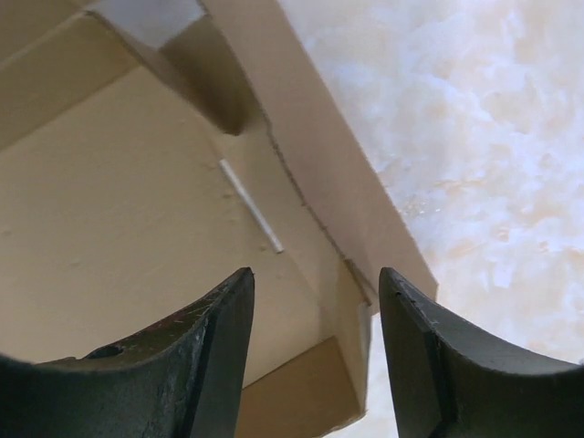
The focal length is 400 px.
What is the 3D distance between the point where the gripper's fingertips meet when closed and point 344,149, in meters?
0.085

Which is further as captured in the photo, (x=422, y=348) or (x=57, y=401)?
(x=422, y=348)

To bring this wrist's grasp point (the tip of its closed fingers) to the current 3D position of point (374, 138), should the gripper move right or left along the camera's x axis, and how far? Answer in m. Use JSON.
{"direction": "right", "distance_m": 0.036}

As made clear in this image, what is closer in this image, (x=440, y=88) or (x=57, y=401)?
(x=57, y=401)

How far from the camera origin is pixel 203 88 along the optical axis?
204 mm

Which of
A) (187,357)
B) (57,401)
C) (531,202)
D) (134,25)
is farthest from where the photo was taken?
(531,202)

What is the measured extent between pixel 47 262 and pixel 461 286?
0.233 m

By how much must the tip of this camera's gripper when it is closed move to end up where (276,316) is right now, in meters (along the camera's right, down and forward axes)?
(-0.018, 0.035, 0.082)

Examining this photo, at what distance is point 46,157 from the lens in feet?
0.683

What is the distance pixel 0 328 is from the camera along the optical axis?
225 mm

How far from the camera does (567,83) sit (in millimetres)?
210

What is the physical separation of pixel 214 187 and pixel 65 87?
0.083m

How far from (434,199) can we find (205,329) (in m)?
0.169

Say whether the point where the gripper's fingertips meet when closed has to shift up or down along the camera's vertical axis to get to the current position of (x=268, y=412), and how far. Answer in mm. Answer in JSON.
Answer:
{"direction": "down", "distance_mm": 83}

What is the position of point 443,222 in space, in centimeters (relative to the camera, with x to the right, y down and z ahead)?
(8.8, 0.2, 22.3)

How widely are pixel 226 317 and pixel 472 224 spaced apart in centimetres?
17.3

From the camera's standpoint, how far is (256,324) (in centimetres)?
23.1

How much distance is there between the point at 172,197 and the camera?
214mm

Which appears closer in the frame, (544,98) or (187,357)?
(187,357)

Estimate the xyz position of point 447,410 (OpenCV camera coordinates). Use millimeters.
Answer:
(28, 34, 67)

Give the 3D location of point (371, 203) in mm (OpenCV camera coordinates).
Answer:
(44, -9, 213)

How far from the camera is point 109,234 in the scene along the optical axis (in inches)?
8.55

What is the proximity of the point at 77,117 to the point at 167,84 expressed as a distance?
56mm

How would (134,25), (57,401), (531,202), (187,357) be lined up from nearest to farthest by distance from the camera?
(57,401) < (187,357) < (134,25) < (531,202)

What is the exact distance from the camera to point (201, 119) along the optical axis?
20.7 centimetres

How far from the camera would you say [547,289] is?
0.235 meters
